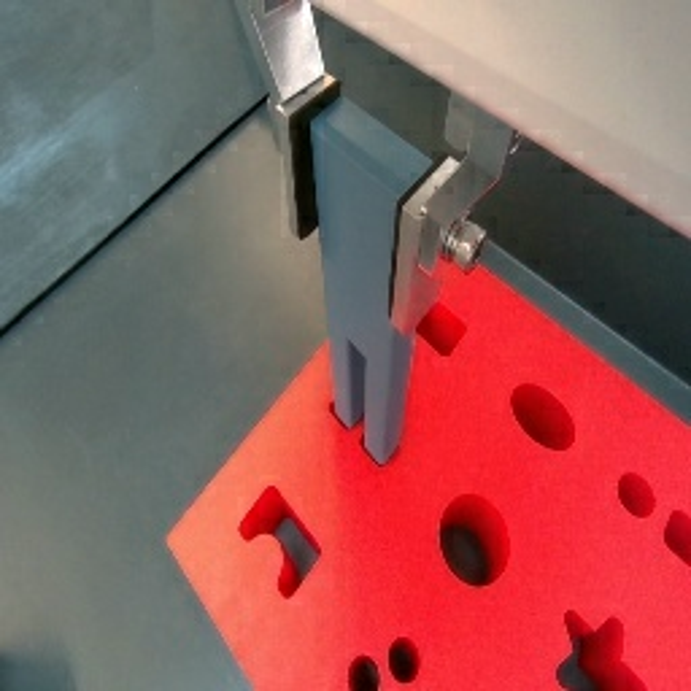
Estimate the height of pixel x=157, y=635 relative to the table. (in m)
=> 0.000 m
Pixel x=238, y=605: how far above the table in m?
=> 0.050 m
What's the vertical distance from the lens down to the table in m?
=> 0.275 m
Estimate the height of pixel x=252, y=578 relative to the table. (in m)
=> 0.049 m
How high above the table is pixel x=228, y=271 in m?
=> 0.000 m
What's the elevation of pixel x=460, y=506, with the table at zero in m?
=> 0.037 m
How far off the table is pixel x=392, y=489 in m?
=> 0.048 m
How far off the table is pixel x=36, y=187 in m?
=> 0.044 m
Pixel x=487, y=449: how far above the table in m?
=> 0.048 m
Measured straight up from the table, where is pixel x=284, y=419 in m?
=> 0.048 m
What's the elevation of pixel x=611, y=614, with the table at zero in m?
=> 0.049 m
